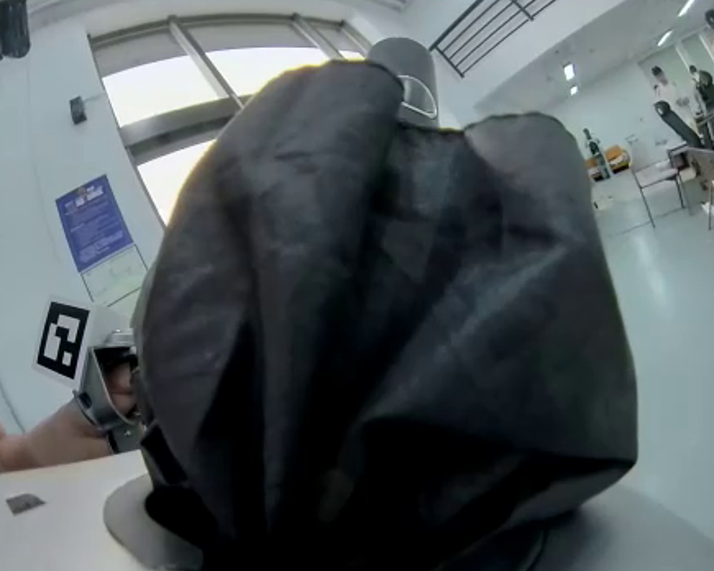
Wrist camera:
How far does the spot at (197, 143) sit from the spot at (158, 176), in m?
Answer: 0.399 meters
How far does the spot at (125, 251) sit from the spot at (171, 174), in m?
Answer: 0.736 meters
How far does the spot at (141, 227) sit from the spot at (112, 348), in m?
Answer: 1.216 meters
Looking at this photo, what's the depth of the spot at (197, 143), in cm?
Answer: 145.9 centimeters
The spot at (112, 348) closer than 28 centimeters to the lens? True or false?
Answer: true
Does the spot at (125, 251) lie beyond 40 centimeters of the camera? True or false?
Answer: true
